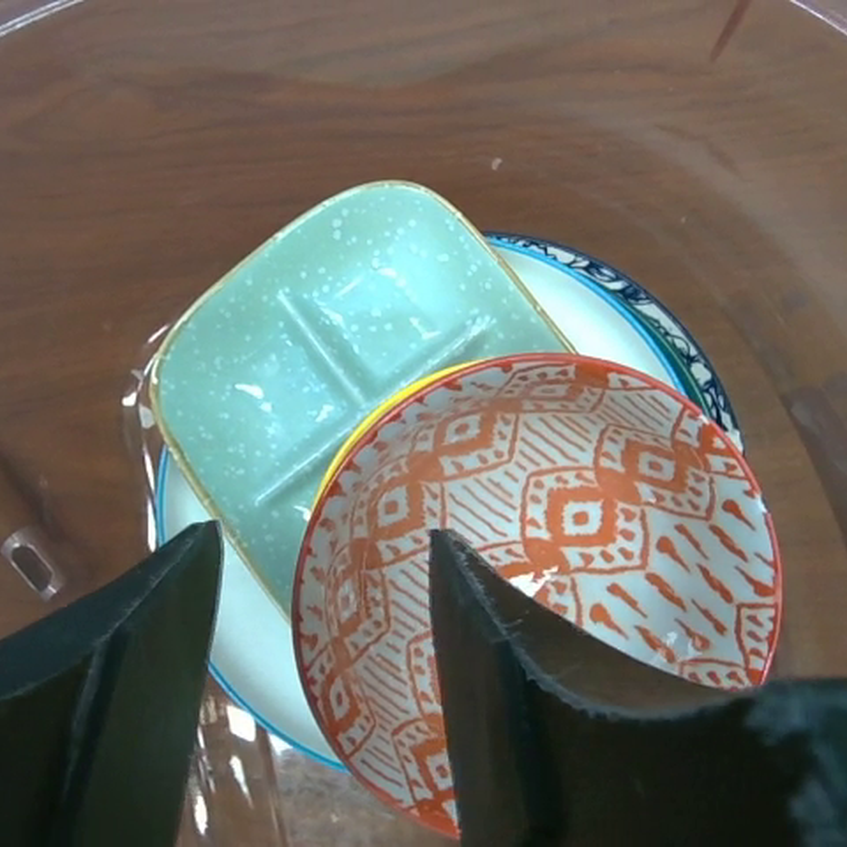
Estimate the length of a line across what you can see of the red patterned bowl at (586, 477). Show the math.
Actual span ≈ 11.5 cm
Edges: (302, 678), (743, 459)
Apparent span = √((743 − 302)² + (678 − 459)²) = 492 px
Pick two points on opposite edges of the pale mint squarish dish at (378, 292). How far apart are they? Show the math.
Actual span ≈ 13.5 cm
Edges: (200, 496), (479, 237)
Apparent span = √((479 − 200)² + (496 − 237)²) = 381 px
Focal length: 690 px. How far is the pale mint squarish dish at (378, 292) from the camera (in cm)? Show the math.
Distance = focal length × actual span / apparent span = 690 × 13.5 / 381 = 24.4 cm
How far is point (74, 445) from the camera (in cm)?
34.2
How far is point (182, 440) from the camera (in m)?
0.250
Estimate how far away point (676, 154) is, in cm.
31.0
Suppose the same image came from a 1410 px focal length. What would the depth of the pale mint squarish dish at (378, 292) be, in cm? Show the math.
Distance = focal length × actual span / apparent span = 1410 × 13.5 / 381 = 50.0 cm
